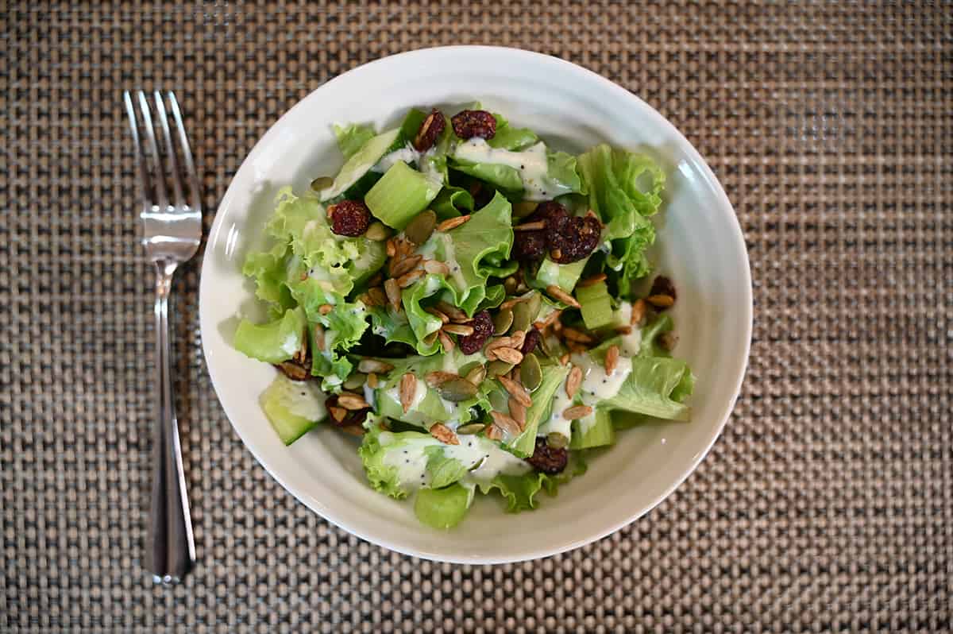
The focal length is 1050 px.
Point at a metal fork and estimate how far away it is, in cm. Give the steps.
Location: (165, 254)
Edge pixels: (157, 90), (172, 582)
Size in pixels = sqrt((172 - 157)^2 + (582 - 90)^2) = 492 px
True size ≈ 19.8 cm
Distance = focal length * true size / size in pixels = 1050 * 19.8 / 492 = 42.3 cm
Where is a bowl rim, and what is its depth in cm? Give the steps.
Location: (606, 86)
Edge pixels: (202, 346), (747, 258)
Size in pixels = sqrt((747 - 202)^2 + (346 - 258)^2) = 552 px
True size ≈ 20.2 cm
Distance = focal length * true size / size in pixels = 1050 * 20.2 / 552 = 38.4 cm
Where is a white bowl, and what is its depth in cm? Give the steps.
Location: (566, 127)
Edge pixels: (215, 218), (742, 371)
Size in pixels = sqrt((742 - 215)^2 + (371 - 218)^2) = 549 px
True size ≈ 20.4 cm
Distance = focal length * true size / size in pixels = 1050 * 20.4 / 549 = 39.0 cm
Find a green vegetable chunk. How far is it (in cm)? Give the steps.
Location: (400, 195)
Edge pixels: (371, 211), (429, 178)
Size in pixels = sqrt((429 - 371)^2 + (211 - 178)^2) = 67 px
True size ≈ 2.4 cm
Distance = focal length * true size / size in pixels = 1050 * 2.4 / 67 = 37.6 cm
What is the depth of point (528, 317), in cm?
38.0
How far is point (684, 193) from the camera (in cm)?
39.6
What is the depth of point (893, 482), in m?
0.44
